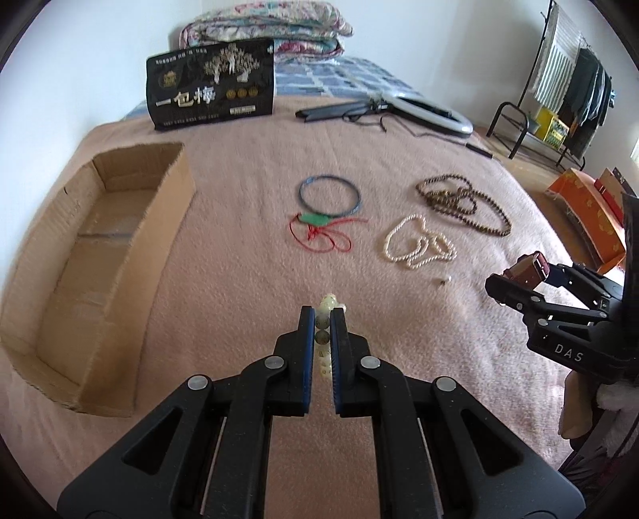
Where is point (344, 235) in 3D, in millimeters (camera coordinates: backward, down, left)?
(-232, -15, -22)

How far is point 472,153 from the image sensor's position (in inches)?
16.23

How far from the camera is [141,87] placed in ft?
1.675

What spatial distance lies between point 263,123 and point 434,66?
1.628 m

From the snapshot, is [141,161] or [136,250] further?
[141,161]

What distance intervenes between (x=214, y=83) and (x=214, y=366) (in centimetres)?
41.9

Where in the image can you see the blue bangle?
(330, 197)

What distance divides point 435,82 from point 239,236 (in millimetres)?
1857

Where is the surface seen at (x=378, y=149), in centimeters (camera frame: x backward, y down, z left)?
(-34.8, -15.7, -8.8)

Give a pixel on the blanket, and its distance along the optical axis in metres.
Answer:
[248,208], 0.243 metres

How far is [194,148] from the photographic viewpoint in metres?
0.311

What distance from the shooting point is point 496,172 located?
381mm

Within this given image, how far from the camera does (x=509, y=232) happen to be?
26.4 centimetres

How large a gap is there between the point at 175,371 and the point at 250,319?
7.3cm

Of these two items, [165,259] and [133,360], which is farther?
[165,259]

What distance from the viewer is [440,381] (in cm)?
6.3

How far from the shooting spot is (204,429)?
4.7cm

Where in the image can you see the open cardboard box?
[96, 256]

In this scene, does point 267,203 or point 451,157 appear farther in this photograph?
point 451,157

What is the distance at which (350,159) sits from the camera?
319 mm
